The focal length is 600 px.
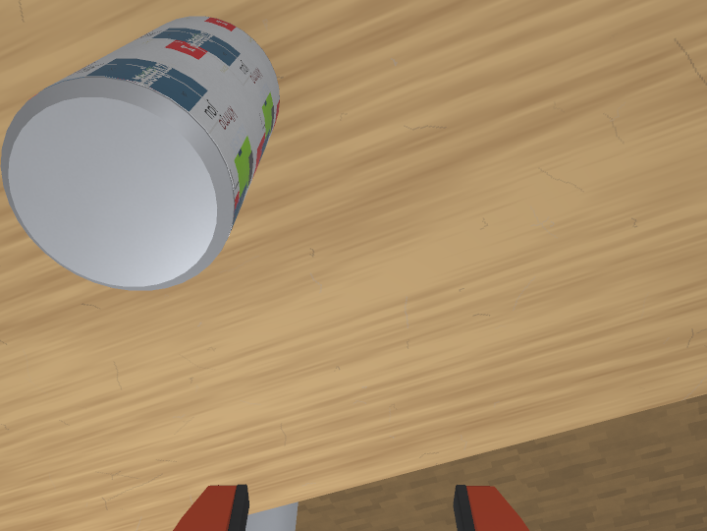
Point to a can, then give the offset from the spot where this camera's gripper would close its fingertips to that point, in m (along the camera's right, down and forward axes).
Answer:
(143, 154), offset (-0.056, -0.084, 0.020)

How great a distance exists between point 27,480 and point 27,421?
2.24 inches

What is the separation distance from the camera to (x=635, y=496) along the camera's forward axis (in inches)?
67.49

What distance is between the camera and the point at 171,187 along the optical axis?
0.167m

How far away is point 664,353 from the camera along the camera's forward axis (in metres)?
0.347

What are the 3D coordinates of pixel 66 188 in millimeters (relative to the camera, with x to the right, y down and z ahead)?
(-80, -22, 167)

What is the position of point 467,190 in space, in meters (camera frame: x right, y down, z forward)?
(0.057, -0.037, 0.298)

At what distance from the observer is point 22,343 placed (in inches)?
13.73

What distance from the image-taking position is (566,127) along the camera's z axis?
0.281 metres

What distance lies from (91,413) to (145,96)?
0.281 meters

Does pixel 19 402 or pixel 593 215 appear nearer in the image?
pixel 593 215

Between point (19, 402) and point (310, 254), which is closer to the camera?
point (310, 254)

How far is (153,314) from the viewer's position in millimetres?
337

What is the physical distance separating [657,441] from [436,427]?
149.0 cm

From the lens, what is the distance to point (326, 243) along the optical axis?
1.029ft

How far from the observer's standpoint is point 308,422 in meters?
0.378

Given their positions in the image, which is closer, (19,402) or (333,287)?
(333,287)

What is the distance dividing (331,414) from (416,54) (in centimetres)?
22.0
